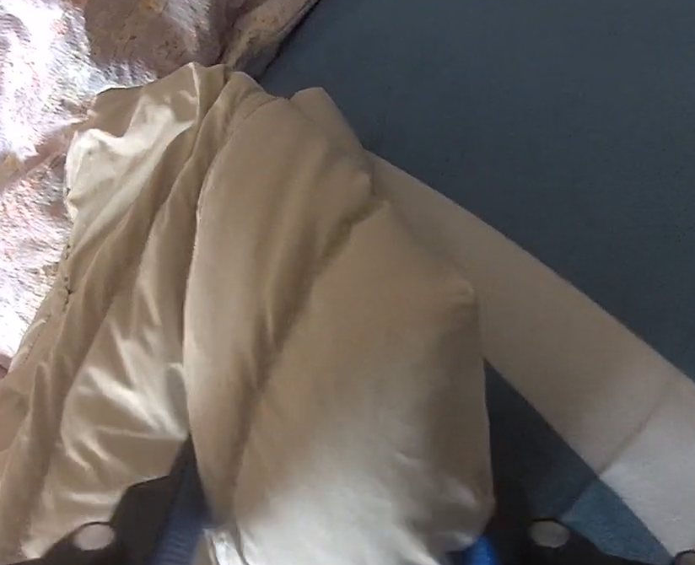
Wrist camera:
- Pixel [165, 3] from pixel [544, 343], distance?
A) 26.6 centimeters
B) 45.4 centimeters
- A
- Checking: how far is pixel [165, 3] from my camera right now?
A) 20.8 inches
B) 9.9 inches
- B
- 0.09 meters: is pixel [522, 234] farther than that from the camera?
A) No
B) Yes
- B
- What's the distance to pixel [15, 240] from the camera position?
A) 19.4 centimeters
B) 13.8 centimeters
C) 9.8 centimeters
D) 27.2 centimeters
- D
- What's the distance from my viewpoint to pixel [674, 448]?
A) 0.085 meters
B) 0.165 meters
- A
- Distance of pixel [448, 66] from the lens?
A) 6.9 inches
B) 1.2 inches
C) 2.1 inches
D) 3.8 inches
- A
